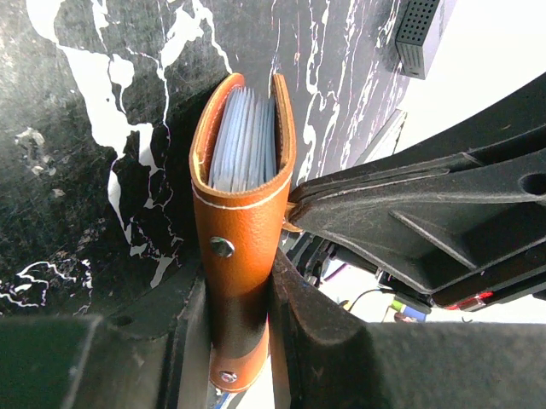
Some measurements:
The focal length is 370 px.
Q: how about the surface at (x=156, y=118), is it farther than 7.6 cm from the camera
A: Yes.
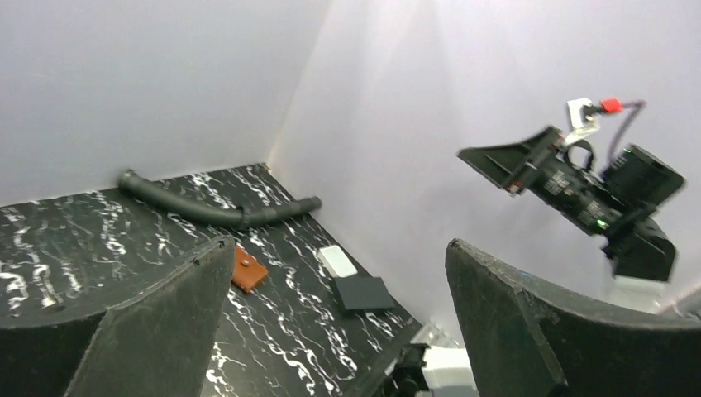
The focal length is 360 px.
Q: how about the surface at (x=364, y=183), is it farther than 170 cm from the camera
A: No.
